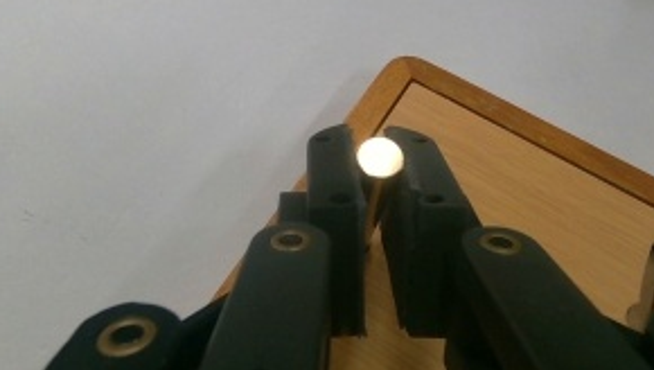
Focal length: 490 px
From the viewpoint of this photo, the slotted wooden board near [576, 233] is twelve centimetres away.
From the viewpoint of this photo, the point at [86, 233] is thirteen centimetres away.
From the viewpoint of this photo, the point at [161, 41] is seventeen centimetres away.
